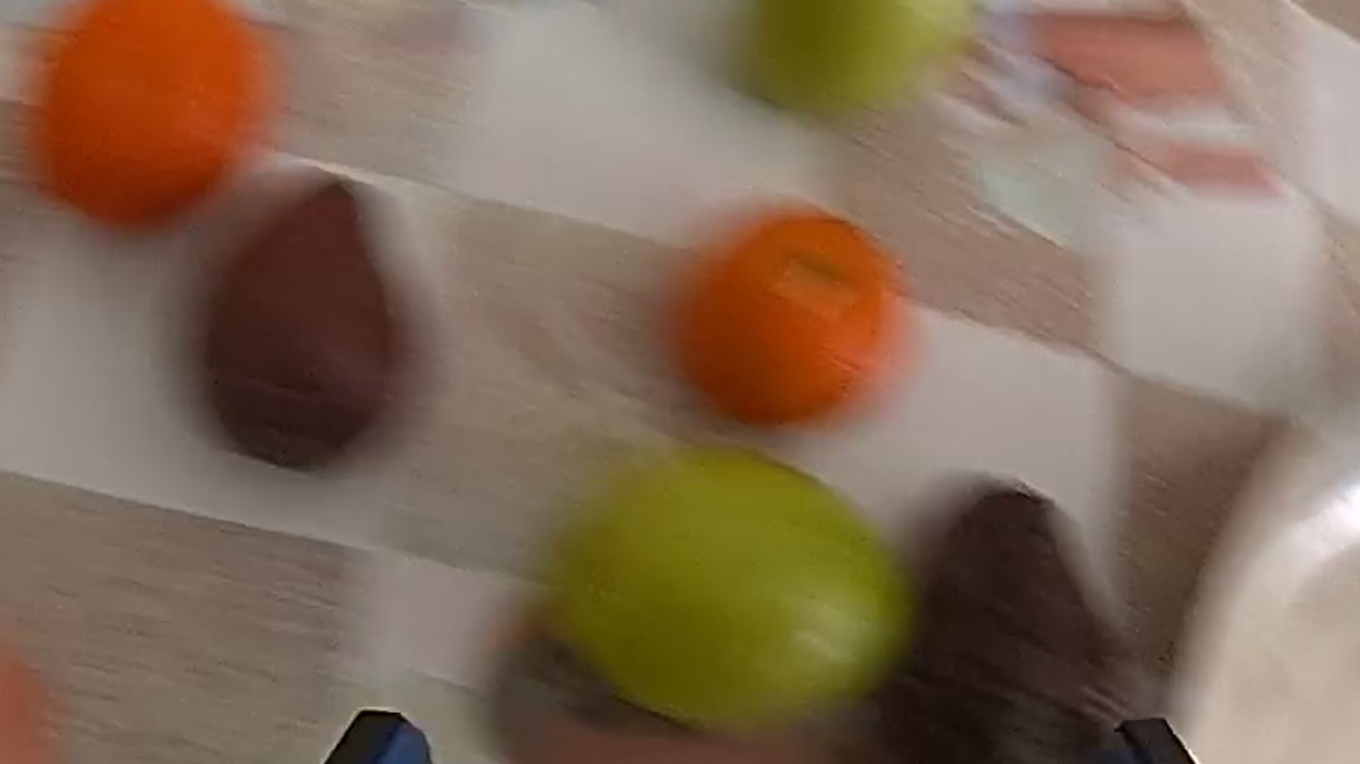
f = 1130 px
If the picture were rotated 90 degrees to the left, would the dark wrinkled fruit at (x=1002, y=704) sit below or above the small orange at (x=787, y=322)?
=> above
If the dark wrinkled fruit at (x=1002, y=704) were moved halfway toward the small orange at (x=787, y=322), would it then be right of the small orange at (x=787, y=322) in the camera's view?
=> yes
